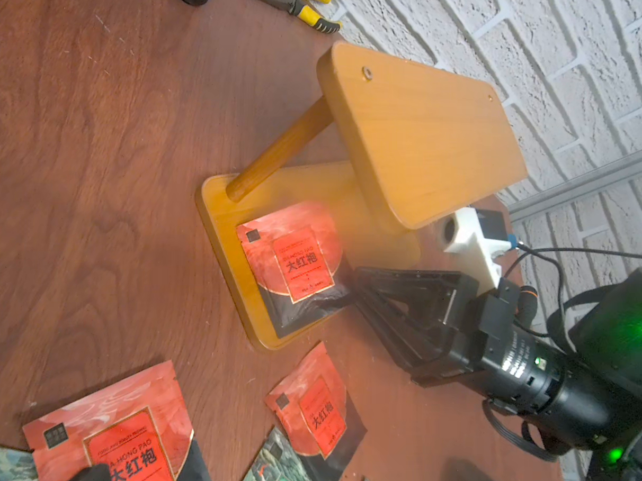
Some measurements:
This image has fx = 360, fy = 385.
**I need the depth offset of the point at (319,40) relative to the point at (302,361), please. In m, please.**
0.208 metres

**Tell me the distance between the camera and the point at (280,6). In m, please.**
0.450 metres

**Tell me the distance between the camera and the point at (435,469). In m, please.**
0.374 metres

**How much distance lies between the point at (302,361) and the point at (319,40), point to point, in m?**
0.402 metres

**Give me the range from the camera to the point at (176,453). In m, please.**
0.198 metres

